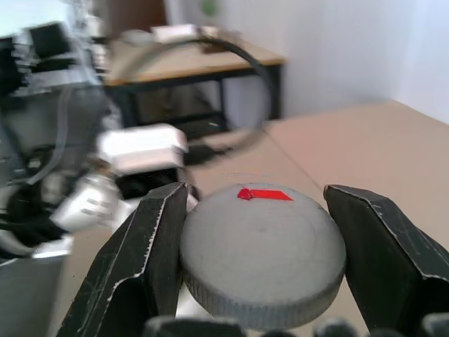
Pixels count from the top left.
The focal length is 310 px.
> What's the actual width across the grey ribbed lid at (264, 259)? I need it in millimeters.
About 43 mm
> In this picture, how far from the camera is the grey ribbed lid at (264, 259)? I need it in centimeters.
About 7.9 cm
